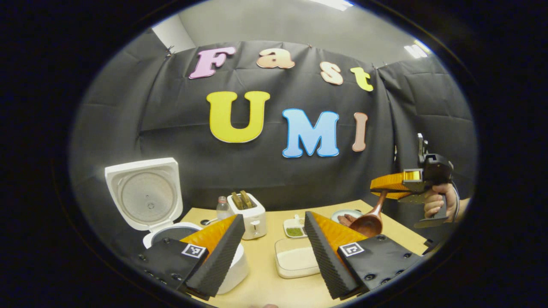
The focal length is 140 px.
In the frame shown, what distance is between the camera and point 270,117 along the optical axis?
73.4 cm

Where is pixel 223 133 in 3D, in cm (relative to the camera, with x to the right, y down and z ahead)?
(-27.5, -14.7, 70.7)

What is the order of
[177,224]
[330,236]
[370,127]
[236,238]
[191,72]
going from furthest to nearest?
[370,127] → [191,72] → [177,224] → [236,238] → [330,236]

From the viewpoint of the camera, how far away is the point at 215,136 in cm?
70.3

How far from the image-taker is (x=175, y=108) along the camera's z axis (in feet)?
2.047

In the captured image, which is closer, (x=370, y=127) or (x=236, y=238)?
(x=236, y=238)

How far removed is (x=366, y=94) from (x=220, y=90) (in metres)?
1.077

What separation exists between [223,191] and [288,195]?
0.409 meters

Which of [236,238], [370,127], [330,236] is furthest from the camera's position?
[370,127]

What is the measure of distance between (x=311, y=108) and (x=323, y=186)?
1.893 ft

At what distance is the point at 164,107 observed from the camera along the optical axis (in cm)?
60.3

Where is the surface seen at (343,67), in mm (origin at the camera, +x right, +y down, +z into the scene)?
(543, -788, 735)

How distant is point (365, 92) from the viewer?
79.3 cm

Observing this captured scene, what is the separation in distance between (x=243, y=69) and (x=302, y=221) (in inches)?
42.50

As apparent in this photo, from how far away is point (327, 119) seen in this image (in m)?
0.783

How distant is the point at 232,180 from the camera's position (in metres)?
0.762

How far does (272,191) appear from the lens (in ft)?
2.660

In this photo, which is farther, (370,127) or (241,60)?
(370,127)

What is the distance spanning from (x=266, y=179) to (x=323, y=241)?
71.8 centimetres

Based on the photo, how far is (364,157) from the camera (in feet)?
2.886

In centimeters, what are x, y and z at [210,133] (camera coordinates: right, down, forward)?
(-35.0, -14.8, 69.4)

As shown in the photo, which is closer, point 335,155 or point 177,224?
point 177,224

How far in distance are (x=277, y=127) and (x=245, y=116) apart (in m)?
0.193
